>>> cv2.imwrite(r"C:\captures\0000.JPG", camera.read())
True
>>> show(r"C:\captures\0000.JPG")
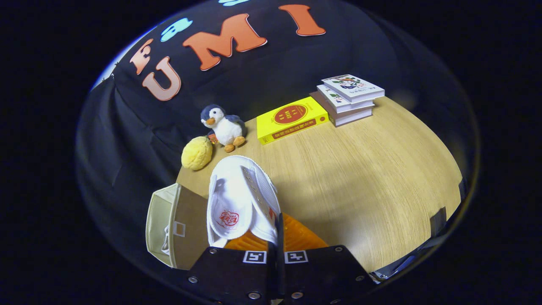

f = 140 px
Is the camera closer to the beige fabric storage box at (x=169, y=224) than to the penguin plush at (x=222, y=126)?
yes
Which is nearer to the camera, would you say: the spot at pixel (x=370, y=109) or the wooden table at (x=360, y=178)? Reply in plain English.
The spot at pixel (x=370, y=109) and the wooden table at (x=360, y=178) differ in depth, and the closer of them is the wooden table at (x=360, y=178).
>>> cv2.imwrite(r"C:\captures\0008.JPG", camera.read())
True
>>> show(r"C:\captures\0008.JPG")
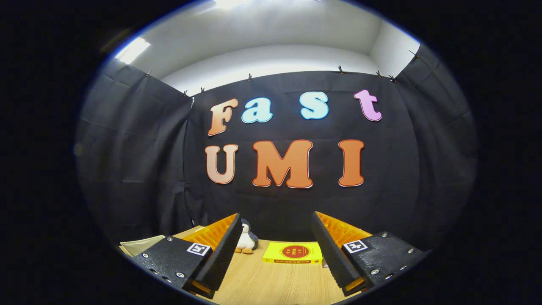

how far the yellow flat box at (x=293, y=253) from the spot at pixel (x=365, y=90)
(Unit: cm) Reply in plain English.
A straight line from the yellow flat box at (x=293, y=253) to the spot at pixel (x=365, y=90) would be 121.6 cm long.
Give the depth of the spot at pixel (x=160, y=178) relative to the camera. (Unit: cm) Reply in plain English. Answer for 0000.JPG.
Along the camera's viewing axis, the spot at pixel (x=160, y=178) is 80.6 cm out.
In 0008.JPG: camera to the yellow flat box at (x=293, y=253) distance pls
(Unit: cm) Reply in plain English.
The distance from the camera to the yellow flat box at (x=293, y=253) is 46.7 cm.
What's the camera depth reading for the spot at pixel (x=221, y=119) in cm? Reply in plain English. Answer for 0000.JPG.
The distance from the camera to the spot at pixel (x=221, y=119) is 49.8 cm.
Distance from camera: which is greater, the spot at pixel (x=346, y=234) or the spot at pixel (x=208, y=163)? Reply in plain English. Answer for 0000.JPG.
Of the spot at pixel (x=346, y=234) and the spot at pixel (x=208, y=163), the more remote from the camera is the spot at pixel (x=208, y=163).
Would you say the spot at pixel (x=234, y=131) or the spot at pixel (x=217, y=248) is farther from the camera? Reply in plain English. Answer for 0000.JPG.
Seen from the camera, of the spot at pixel (x=234, y=131) and the spot at pixel (x=217, y=248) the further one is the spot at pixel (x=234, y=131).
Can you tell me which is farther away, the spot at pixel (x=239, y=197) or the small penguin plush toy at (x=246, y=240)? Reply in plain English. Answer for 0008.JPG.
Checking the spot at pixel (x=239, y=197) against the small penguin plush toy at (x=246, y=240), the farther from the camera turns out to be the spot at pixel (x=239, y=197).
